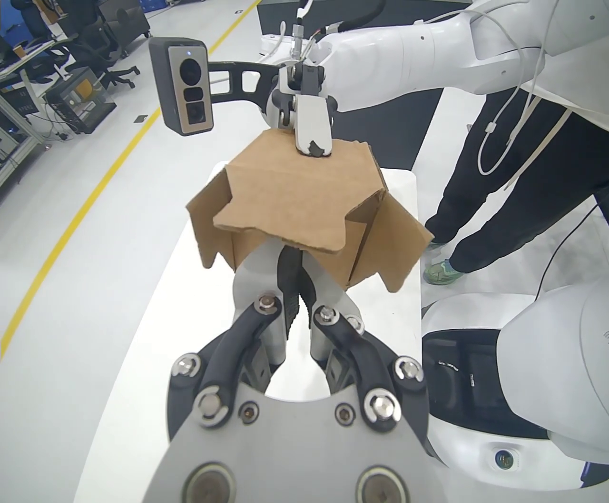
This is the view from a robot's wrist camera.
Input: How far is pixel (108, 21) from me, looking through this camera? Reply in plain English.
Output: The z-distance from the camera to pixel (108, 21) is 8 ft.
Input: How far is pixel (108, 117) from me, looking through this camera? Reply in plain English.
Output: The z-distance from the camera to pixel (108, 117) is 7 ft.
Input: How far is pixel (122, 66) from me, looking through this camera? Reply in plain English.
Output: The z-distance from the camera to pixel (122, 66) is 9 ft.
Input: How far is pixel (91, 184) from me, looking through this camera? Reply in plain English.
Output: The z-distance from the camera to pixel (91, 184) is 6 ft.
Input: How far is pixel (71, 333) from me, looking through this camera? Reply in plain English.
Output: The z-distance from the camera to pixel (71, 333) is 4 ft.
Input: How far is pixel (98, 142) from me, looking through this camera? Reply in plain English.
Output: The z-distance from the camera to pixel (98, 142) is 7 ft.
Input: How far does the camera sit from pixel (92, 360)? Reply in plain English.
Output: The depth of pixel (92, 360) is 4 ft.
